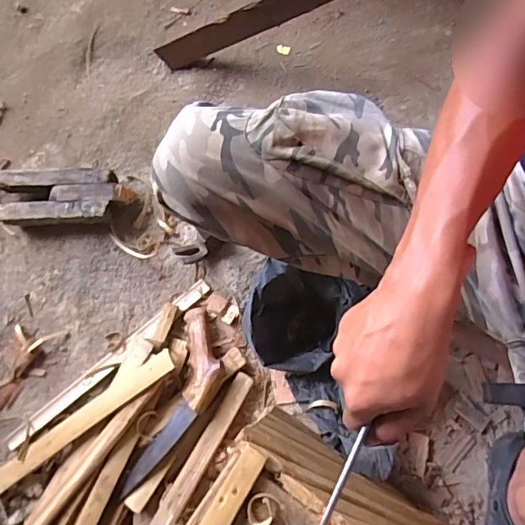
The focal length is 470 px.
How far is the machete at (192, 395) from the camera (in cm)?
73.2
